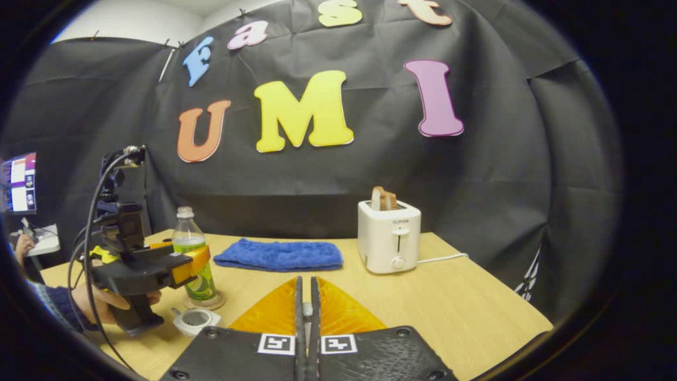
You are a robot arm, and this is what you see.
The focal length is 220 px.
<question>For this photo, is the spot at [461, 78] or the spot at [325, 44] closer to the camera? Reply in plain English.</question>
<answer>I'd say the spot at [461, 78].</answer>
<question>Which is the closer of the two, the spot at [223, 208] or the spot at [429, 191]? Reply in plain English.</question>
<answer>The spot at [429, 191], it seems.</answer>
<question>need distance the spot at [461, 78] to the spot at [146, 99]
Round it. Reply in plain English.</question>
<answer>I'd say 64 inches.</answer>
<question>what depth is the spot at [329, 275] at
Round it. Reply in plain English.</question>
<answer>It's 18 inches away.</answer>
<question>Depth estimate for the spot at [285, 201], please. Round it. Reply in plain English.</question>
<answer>Maybe 27 inches.</answer>
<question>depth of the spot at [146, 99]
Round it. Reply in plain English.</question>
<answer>Its depth is about 29 inches.</answer>
